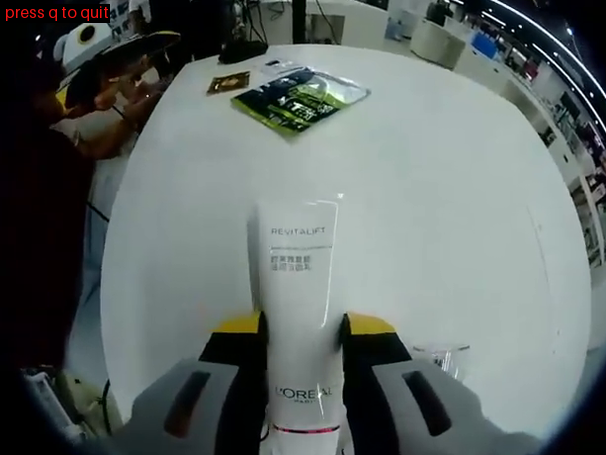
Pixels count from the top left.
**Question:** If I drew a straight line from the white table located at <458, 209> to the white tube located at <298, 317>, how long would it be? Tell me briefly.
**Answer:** Close to 19.4 centimeters.

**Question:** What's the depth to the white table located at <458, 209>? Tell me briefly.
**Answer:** Around 17.8 centimeters.

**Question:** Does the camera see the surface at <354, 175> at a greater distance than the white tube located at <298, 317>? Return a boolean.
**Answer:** true

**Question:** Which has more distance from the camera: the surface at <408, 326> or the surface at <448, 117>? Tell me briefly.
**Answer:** The farther one is the surface at <448, 117>.

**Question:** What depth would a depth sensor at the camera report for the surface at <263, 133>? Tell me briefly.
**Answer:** That's 20.4 centimeters.

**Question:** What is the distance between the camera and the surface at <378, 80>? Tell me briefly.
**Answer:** Its depth is about 26.6 centimeters.

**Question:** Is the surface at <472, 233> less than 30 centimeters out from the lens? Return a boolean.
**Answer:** true

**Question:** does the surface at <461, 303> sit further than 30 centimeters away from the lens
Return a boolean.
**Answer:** false

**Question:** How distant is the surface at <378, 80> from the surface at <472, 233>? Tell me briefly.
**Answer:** roughly 27.4 centimeters

